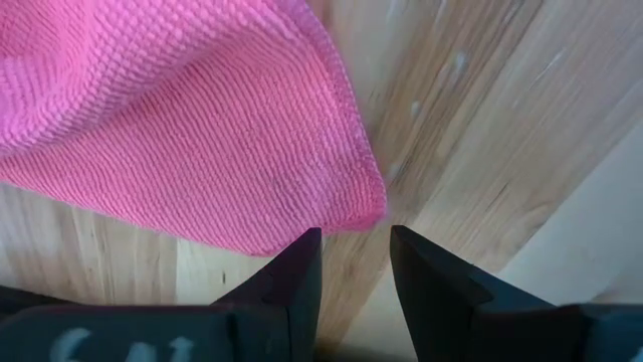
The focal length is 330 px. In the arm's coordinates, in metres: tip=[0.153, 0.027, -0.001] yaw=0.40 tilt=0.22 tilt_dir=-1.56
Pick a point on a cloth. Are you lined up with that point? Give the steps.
Cloth: pixel (182, 124)
Where the gripper would land: (354, 221)
Gap right in the image ≈ -0.056 m
Gap up in the image ≈ 0.035 m
Image right, in the arm's axes = (cos(yaw), sin(yaw)) = (cos(0.40), sin(0.40)) = (0.921, 0.389)
Image up, in the arm's axes = (-sin(yaw), cos(yaw)) = (-0.389, 0.921)
Move = gap right · image right + gap up · image up = -0.056 · (0.921, 0.389) + 0.035 · (-0.389, 0.921) = (-0.065, 0.010) m
New position = tip + move = (0.153, 0.027) + (-0.065, 0.010) = (0.088, 0.037) m
Length of the move = √((-0.065)² + 0.010²) = 0.066 m
Lined up (within 0.02 m)? 0.066 ≥ 0.02, so no
